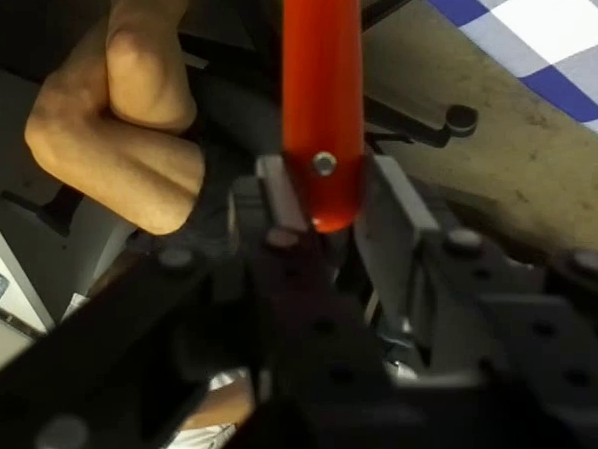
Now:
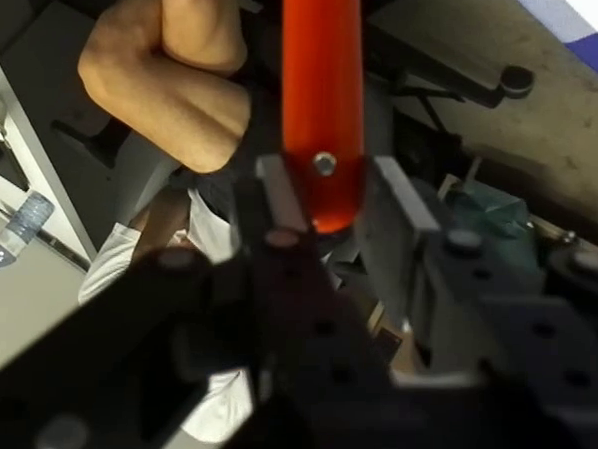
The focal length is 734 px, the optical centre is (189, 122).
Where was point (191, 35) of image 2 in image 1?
[139, 94]
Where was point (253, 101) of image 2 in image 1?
[206, 157]
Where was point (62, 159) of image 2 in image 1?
[14, 231]
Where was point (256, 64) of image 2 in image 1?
[207, 120]
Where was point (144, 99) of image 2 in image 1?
[95, 163]
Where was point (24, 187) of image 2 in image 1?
out of view
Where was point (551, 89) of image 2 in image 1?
[494, 125]
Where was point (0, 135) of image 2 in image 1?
out of view
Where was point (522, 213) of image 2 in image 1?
hidden
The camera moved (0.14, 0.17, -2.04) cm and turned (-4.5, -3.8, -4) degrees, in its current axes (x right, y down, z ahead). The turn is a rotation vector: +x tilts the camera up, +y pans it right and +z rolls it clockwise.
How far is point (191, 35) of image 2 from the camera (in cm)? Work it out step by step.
Match in image 1: (139, 94)
Lens distortion: small
With the camera's turn undone = (139, 94) rotated by (4.5, 3.8, 4) degrees = (192, 34)
Parallax in x = 192 - 191 = 1 px, too small to triangulate
Estimated depth: about 108.8 cm
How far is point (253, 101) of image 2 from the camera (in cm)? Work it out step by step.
Match in image 1: (206, 157)
Lens distortion: small
With the camera's turn undone = (206, 157) rotated by (4.5, 3.8, 4) degrees = (254, 102)
Parallax in x = 254 - 253 = 1 px, too small to triangulate
Estimated depth: about 114.5 cm
